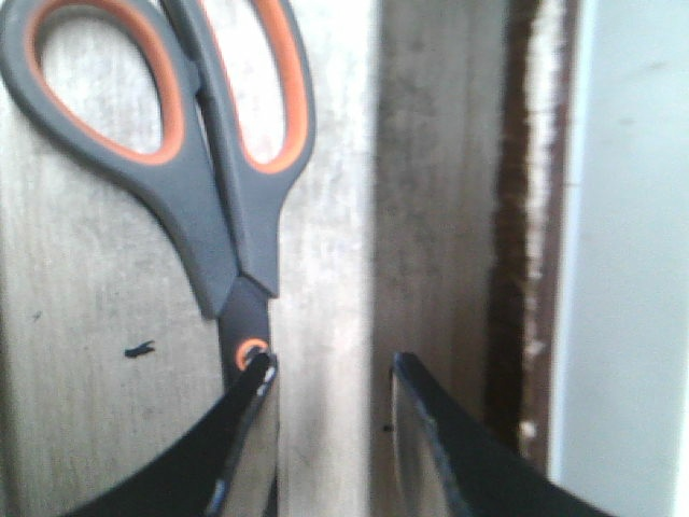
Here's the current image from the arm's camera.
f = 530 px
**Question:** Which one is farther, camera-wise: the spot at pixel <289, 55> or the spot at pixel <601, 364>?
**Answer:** the spot at pixel <289, 55>

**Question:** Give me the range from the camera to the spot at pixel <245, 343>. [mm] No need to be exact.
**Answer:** 164 mm

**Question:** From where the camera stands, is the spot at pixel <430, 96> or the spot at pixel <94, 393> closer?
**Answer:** the spot at pixel <94, 393>

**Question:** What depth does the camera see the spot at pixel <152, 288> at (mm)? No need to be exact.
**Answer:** 153 mm

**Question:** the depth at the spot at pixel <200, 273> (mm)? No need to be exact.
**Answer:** 155 mm

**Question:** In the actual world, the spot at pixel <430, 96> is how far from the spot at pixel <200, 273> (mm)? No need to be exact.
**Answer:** 112 mm

